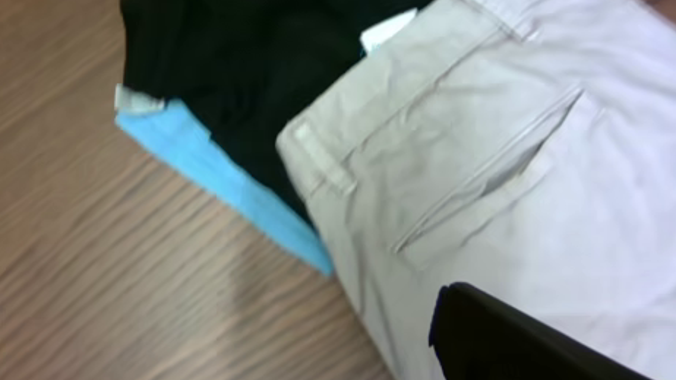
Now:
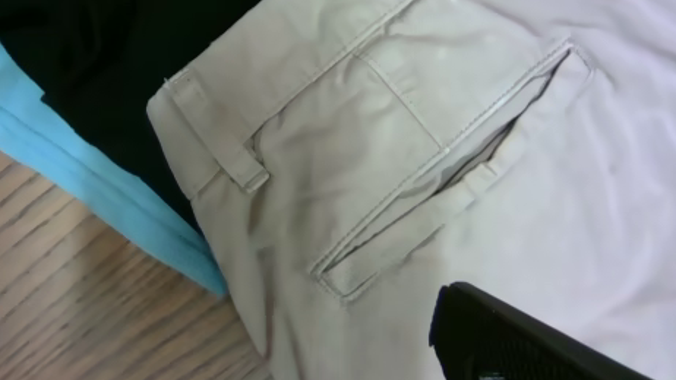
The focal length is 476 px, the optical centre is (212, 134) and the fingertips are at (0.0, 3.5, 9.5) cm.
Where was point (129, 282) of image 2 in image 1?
[264, 264]
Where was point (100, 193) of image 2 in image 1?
[244, 200]
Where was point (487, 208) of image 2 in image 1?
[526, 207]
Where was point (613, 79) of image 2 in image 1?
[625, 112]
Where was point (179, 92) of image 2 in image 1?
[296, 130]
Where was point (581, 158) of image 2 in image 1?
[606, 172]
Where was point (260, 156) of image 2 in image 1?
[351, 171]
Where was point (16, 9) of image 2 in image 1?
[197, 85]
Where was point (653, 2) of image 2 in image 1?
[649, 54]
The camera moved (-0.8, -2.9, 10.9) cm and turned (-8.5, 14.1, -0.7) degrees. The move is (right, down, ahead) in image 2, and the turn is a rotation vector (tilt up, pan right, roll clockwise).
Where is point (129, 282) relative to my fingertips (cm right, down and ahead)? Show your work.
Same point in image 1: (264, 264)
Lens distortion: small
Without the rotation = (264, 264) rotated by (8.5, -14.1, 0.7) degrees = (145, 190)
Disparity in y = 190 − 282 = -92 px
Pixels from centre = 190 − 134 = 56 px
Depth = (focal length × move down − pixels from centre × move ahead) / disparity = (476 × (-2.9) − 56 × 10.9) / (-92) = (-1380.4 − 610.4) / (-92) = -1990.8 / (-92) = 21.6 cm
Right of the camera = (x − centre x) × depth / focal length = (129 − 212) × 21.6 / 476 = -3.8 cm
Down from the camera = (y − centre y) × depth / focal length = (282 − 134) × 21.6 / 476 = 6.7 cm
Offset = (right, down, depth) − fingertips = (-3.8, 6.7, 21.6) − (0.0, 3.5, 9.5) = (-3.8, 3.2, 12.1) cm
If I closed now, would that point be between the fingertips? no
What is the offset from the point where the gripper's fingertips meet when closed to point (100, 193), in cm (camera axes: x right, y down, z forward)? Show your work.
Same point in image 1: (244, 200)
Lens distortion: small
Without the rotation = (244, 200) rotated by (8.5, -14.1, 0.7) degrees = (126, 129)
Disparity in y = 129 − 193 = -64 px
Pixels from centre = 129 − 134 = -5 px
Depth = (focal length × move down − pixels from centre × move ahead) / disparity = (476 × (-2.9) − (-5) × 10.9) / (-64) = (-1380.4 − (-54.5)) / (-64) = -1325.9 / (-64) = 20.7 cm
Right of the camera = (x − centre x) × depth / focal length = (100 − 212) × 20.7 / 476 = -4.9 cm
Down from the camera = (y − centre y) × depth / focal length = (193 − 134) × 20.7 / 476 = 2.6 cm
Offset = (right, down, depth) − fingertips = (-4.9, 2.6, 20.7) − (0.0, 3.5, 9.5) = (-4.9, -0.9, 11.2) cm
If I closed now, would that point be between the fingertips? no
